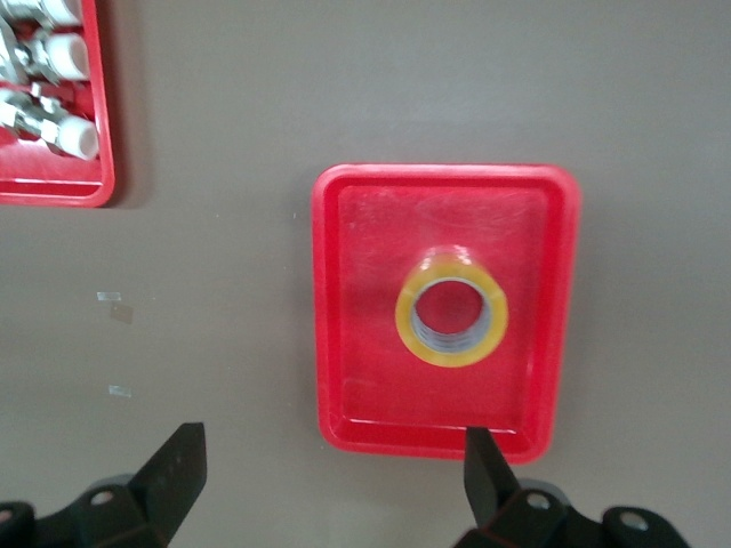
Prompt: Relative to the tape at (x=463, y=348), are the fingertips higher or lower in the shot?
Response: In the shot, the fingertips appear lower than the tape at (x=463, y=348).

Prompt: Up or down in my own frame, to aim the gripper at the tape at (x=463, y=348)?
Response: Move down.

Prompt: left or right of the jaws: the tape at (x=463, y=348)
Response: It's right for the tape at (x=463, y=348).

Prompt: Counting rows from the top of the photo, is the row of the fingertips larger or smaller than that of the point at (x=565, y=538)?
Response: The row number is smaller for the fingertips.

